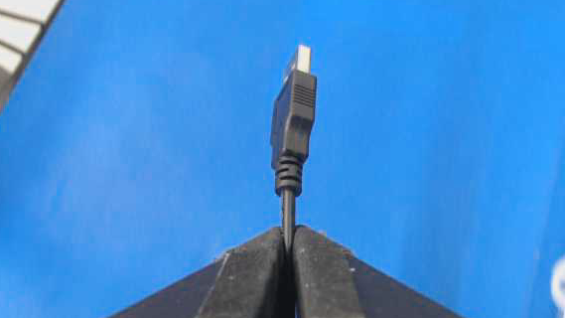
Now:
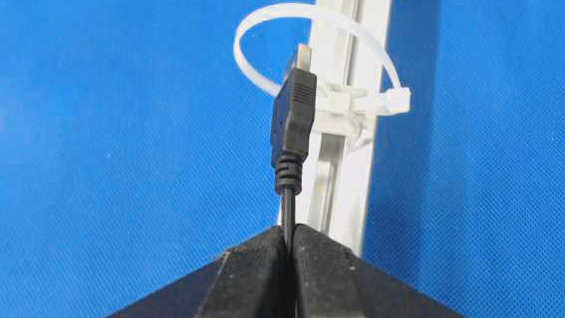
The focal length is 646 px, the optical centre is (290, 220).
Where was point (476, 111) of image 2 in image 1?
out of view
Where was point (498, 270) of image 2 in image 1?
out of view
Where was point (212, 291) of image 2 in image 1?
on the gripper
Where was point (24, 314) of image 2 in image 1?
out of view
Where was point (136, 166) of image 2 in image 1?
out of view
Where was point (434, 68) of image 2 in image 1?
out of view
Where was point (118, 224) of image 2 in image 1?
out of view
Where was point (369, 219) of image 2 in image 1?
out of view
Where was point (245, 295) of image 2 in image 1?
on the gripper
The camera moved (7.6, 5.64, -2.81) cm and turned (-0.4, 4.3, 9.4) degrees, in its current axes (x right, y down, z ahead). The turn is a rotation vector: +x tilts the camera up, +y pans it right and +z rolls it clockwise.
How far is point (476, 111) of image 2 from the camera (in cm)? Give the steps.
Match in image 1: out of view, so can't triangulate
Depth ≈ 26.1 cm
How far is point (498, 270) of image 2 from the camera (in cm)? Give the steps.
Match in image 1: out of view, so can't triangulate
Depth ≈ 23.3 cm
